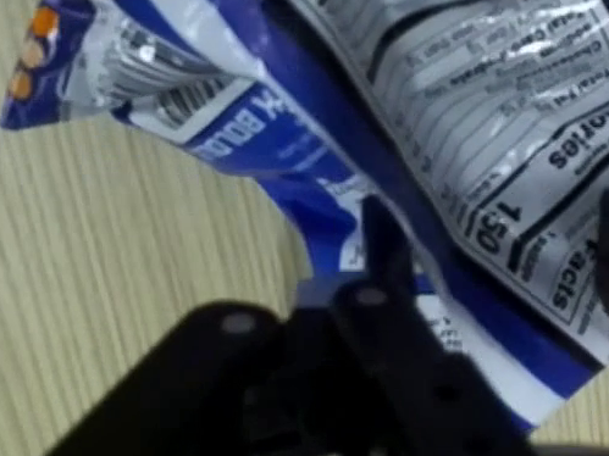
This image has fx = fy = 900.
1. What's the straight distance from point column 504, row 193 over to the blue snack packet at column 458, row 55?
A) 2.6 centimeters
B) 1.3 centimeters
A) 2.6 centimeters
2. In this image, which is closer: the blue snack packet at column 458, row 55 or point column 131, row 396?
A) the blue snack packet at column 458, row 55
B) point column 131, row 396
B) point column 131, row 396
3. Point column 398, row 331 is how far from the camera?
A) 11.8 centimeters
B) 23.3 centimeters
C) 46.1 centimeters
A) 11.8 centimeters
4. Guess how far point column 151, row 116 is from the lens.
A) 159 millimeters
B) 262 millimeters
A) 159 millimeters
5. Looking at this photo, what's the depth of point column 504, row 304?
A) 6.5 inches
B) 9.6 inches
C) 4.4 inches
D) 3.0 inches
A) 6.5 inches
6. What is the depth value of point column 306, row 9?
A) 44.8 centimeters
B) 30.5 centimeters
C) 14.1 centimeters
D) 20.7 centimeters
C) 14.1 centimeters
